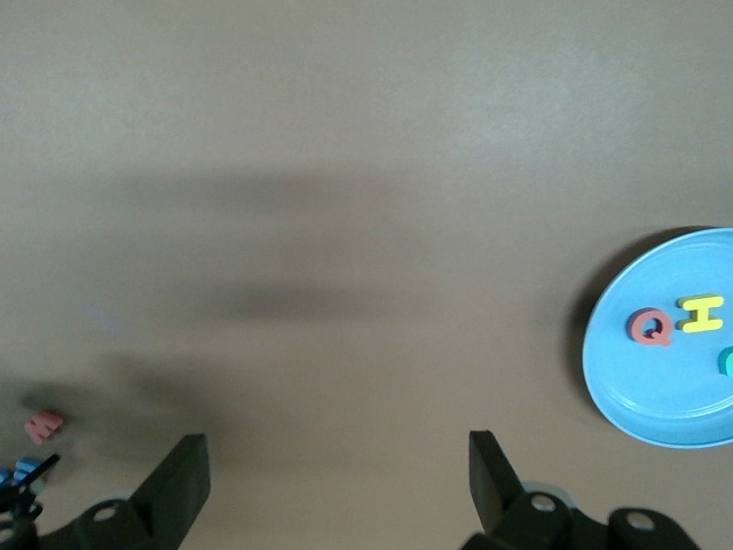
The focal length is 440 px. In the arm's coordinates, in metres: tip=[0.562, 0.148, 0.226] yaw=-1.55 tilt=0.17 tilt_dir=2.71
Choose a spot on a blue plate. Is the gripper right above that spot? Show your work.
Blue plate: at (641, 391)
Spot straight below the gripper: (373, 275)
Gap right in the image ≈ 0.242 m
Gap up in the image ≈ -0.106 m
Image right, in the arm's axes = (cos(yaw), sin(yaw)) = (cos(-1.55), sin(-1.55)) = (0.021, -1.000)
Image up, in the arm's axes = (-sin(yaw), cos(yaw)) = (1.000, 0.021)
Move = gap right × image right + gap up × image up = 0.242 × (0.021, -1.000) + (-0.106) × (1.000, 0.021) = (-0.101, -0.244) m
New position = tip + move = (0.562, 0.148) + (-0.101, -0.244) = (0.461, -0.096) m
Distance to move = √((-0.101)² + (-0.244)²) = 0.264 m
Lined up (within 0.02 m)? 0.264 ≥ 0.02, so no
